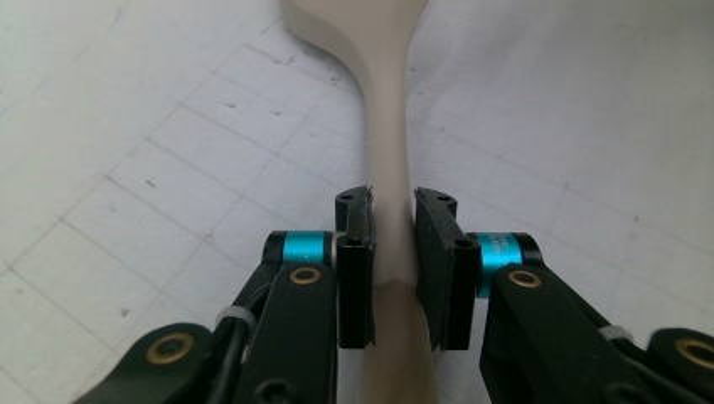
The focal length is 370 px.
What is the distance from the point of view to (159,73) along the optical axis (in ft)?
0.51

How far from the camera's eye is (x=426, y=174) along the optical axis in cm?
12.8

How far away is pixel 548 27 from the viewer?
162 mm

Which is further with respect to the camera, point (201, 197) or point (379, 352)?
point (201, 197)

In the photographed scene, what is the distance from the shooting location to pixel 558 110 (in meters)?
0.14

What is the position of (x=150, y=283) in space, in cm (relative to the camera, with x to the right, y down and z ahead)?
(-6.5, 2.6, 11.4)

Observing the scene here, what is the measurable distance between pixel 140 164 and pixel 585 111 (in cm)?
16.9

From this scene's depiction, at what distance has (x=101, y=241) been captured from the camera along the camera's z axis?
4.74 inches

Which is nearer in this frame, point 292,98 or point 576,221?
point 576,221

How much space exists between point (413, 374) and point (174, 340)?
5.2cm

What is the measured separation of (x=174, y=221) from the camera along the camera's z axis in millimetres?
123

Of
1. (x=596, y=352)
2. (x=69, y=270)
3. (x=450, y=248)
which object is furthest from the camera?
(x=69, y=270)

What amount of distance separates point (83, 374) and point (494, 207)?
134 mm

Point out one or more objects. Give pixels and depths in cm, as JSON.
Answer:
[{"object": "narrow handle", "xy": [383, 127], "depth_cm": 11.6}]

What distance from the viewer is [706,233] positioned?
4.65 inches

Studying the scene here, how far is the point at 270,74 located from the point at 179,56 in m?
0.04

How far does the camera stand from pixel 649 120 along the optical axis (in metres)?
0.14

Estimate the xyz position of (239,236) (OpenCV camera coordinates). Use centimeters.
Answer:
(-3.9, 1.1, 12.0)
